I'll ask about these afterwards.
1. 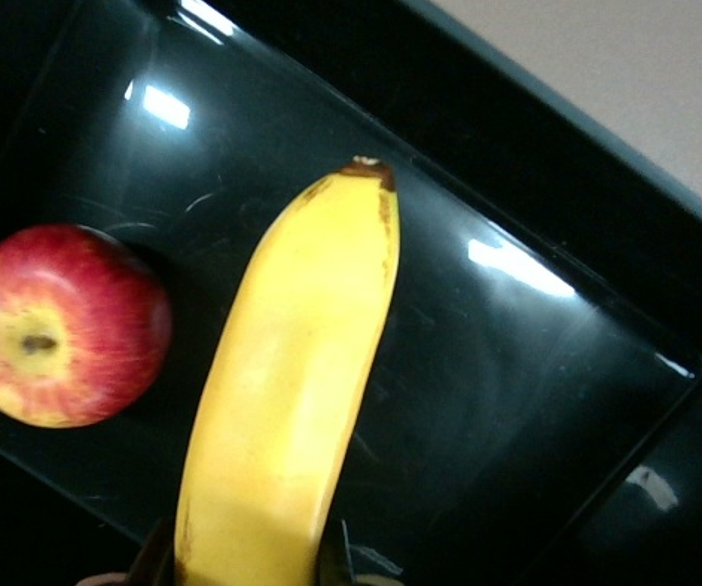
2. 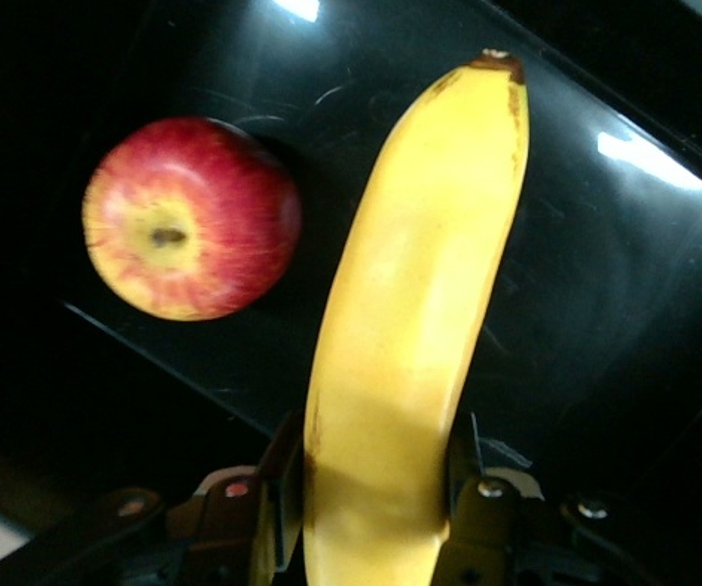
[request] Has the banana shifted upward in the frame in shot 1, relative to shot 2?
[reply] no
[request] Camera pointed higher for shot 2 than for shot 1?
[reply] no
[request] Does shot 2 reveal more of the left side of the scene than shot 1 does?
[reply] yes
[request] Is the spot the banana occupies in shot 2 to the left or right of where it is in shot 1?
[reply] right
